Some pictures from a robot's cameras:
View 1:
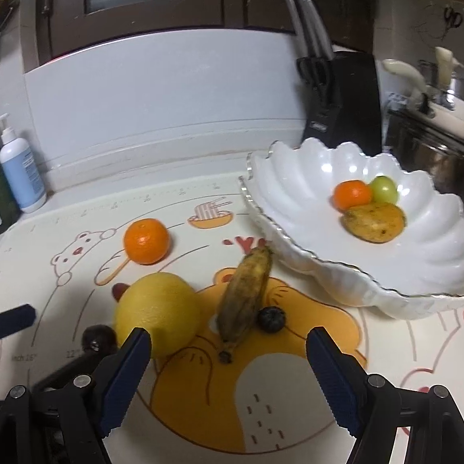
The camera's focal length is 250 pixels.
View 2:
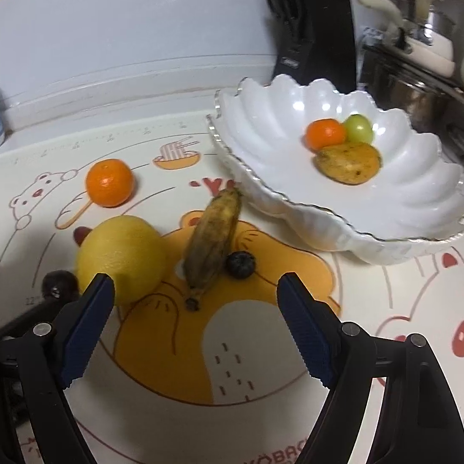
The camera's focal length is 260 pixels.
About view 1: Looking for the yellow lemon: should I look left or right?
left
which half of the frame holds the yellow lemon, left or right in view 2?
left
